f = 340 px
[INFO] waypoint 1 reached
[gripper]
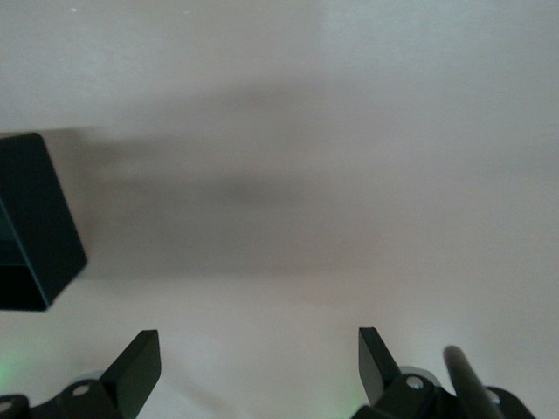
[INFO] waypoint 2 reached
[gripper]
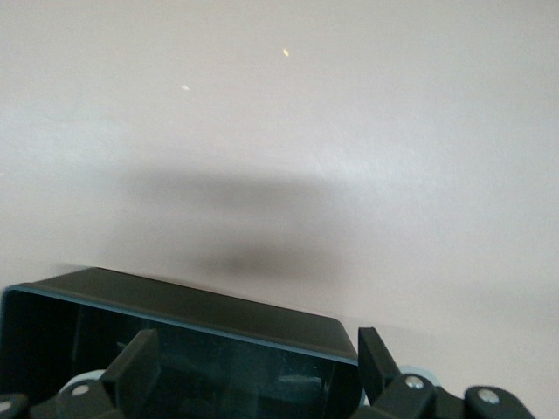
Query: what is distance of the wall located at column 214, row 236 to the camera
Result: The camera is 38.0 cm from the wall located at column 214, row 236.
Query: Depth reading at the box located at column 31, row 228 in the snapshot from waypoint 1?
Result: About 43.6 cm.
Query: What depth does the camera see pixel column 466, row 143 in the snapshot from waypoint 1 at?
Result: About 39.9 cm.
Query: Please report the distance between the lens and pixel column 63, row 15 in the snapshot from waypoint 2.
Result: Roughly 37.4 cm from the viewpoint.
